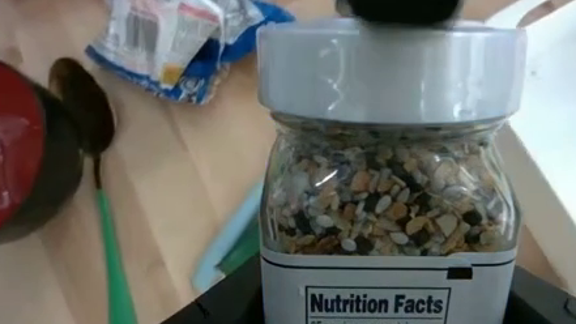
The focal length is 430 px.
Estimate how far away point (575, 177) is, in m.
0.256
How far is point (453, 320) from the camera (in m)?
0.067
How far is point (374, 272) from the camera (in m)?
0.064
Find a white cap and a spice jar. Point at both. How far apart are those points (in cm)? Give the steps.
White cap: pixel (348, 72), depth ≈ 5.5 cm
Spice jar: pixel (388, 212), depth ≈ 6.2 cm
Difference in the image plane ≈ 1.9 cm
Depth difference = 6.2 - 5.5 = 0.7 cm
Total distance = √(difference in the image plane² + depth difference²) = √(1.9² + 0.7²) = 2.0 cm
